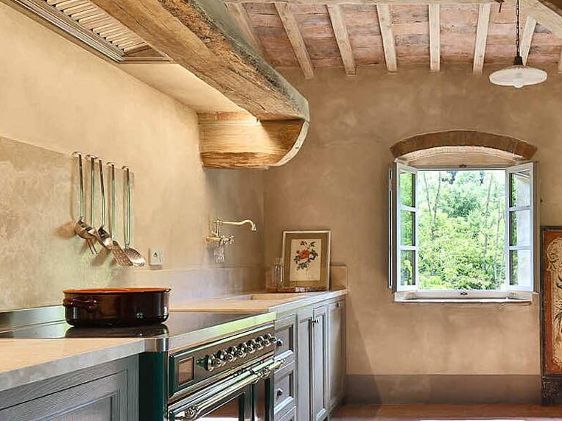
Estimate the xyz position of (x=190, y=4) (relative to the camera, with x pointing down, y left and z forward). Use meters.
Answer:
(-0.66, 0.27, 2.46)

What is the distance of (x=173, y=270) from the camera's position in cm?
418

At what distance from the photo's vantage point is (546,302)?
5479 mm

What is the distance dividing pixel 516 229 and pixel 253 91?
3158 millimetres

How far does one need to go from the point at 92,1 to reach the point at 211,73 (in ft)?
2.57

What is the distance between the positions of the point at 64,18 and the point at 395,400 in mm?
4123

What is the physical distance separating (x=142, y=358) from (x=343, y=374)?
3.85 meters

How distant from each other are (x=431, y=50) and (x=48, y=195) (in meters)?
3.51

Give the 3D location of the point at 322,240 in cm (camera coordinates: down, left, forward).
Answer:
(26, -37, 595)

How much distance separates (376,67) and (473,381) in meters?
2.81

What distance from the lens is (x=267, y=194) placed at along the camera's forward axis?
6.17 m

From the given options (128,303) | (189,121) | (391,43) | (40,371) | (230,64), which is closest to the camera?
(40,371)

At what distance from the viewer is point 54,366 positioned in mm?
1674

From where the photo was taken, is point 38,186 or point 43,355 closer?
point 43,355

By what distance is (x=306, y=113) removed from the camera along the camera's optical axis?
166 inches

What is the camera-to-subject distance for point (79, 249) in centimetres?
325

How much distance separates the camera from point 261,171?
612cm

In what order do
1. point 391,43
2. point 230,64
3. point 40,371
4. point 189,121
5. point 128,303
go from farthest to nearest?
point 391,43
point 189,121
point 230,64
point 128,303
point 40,371

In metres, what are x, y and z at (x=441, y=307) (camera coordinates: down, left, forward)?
(0.82, -1.37, 5.76)

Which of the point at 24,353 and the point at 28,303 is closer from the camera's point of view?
the point at 24,353

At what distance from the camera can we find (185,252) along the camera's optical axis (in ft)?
14.3

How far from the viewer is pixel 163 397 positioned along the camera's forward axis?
2.19 metres

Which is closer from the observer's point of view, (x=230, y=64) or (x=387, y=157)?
(x=230, y=64)
